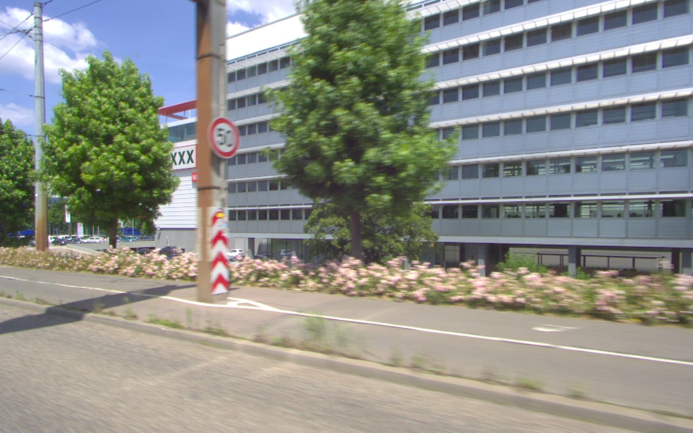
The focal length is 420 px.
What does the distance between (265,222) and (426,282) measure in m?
44.2

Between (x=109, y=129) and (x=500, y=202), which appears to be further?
(x=500, y=202)

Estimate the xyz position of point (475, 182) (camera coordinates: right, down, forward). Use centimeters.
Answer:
(1139, -291, 3702)

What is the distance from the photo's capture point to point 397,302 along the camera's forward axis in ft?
26.1

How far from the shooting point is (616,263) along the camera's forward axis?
151 feet

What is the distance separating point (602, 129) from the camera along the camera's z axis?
31914 mm

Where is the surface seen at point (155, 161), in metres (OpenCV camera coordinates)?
(-6.87, -1.89, 15.09)

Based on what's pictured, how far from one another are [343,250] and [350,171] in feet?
64.1

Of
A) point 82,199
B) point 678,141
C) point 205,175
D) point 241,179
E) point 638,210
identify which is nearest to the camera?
point 205,175

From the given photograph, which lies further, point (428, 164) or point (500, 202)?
point (500, 202)

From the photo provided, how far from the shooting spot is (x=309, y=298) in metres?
8.46

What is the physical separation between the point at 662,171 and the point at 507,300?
30.7m

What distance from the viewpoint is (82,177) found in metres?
14.4

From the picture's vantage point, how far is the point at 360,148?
848 cm

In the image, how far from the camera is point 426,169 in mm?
8646

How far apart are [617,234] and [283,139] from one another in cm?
3036

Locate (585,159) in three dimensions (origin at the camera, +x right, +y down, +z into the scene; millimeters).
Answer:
(18502, -4274, 32452)

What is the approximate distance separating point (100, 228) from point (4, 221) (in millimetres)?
13231

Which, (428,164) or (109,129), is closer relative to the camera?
(428,164)

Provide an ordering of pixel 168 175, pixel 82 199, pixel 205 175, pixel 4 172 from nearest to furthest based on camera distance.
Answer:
1. pixel 205 175
2. pixel 82 199
3. pixel 168 175
4. pixel 4 172

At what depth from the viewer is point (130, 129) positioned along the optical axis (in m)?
14.5

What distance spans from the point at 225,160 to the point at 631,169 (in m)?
32.7

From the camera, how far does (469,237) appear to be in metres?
37.3
